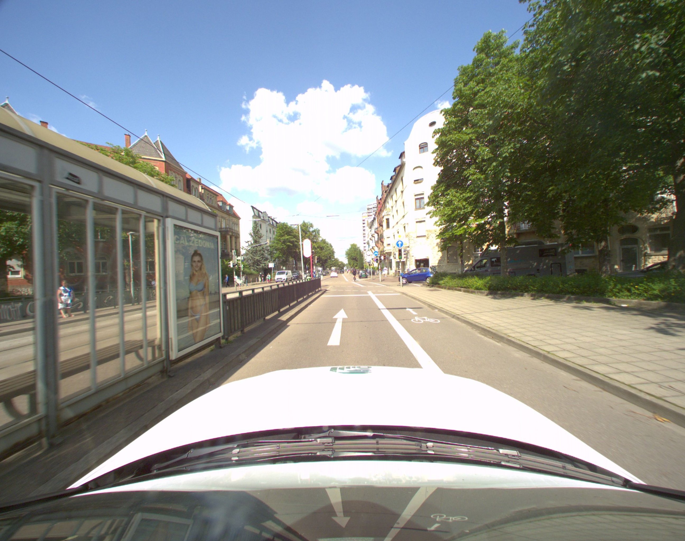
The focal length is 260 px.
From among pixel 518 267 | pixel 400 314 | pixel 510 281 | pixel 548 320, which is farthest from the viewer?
pixel 518 267

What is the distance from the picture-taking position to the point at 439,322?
715 cm

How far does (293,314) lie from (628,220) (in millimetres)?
26838

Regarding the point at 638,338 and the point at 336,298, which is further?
the point at 336,298

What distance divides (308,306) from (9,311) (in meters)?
9.08

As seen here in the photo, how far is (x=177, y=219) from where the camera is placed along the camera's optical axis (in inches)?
141

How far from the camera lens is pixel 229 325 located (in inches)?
201

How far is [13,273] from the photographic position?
1886 millimetres

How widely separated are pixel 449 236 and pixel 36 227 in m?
32.0

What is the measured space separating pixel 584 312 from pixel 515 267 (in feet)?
36.0

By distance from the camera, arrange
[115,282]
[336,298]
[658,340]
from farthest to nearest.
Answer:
1. [336,298]
2. [658,340]
3. [115,282]

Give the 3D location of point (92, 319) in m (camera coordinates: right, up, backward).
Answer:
(-2.41, -0.48, -2.42)

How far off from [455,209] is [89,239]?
537 inches

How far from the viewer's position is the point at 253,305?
6420 millimetres

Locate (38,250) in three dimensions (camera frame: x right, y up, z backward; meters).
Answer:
(-2.46, 0.15, -2.04)

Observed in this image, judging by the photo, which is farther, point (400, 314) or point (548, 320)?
point (400, 314)

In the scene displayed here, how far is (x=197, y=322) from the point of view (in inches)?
156

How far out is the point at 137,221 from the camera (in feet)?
9.84

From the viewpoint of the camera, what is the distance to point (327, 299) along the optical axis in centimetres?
1342

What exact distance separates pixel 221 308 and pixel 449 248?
98.6ft

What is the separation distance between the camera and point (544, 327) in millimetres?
5562

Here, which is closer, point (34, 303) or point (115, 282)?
point (34, 303)

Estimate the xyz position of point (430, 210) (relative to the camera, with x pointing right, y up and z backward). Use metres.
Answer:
(4.79, 3.32, -14.68)
